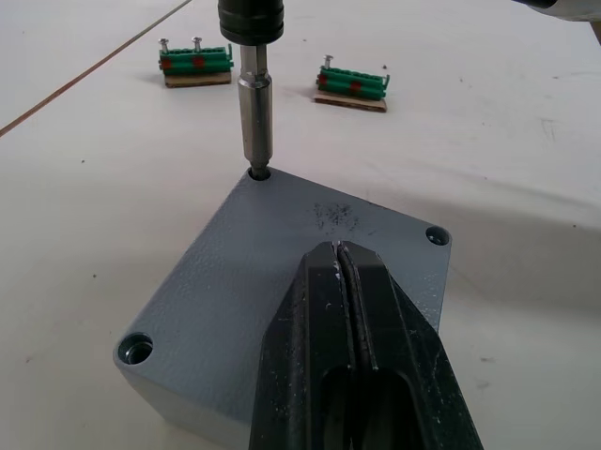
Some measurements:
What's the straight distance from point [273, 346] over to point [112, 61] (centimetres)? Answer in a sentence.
In the real scene, point [273, 346] and point [112, 61] are separated by 25.9cm, point to point.
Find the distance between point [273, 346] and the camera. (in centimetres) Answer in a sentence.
From the look of it, point [273, 346] is 6.8cm from the camera.
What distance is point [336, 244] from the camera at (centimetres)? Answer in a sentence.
Point [336, 244] sits 11.1cm from the camera.
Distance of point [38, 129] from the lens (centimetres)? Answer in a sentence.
Seen from the camera, point [38, 129] lies at a depth of 20.1cm.
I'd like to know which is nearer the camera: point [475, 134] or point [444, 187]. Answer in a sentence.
Of point [475, 134] and point [444, 187], the camera is closer to point [444, 187].
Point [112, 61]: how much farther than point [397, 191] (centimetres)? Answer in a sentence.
Along the optical axis, point [112, 61] is offset behind point [397, 191] by 4.7cm.
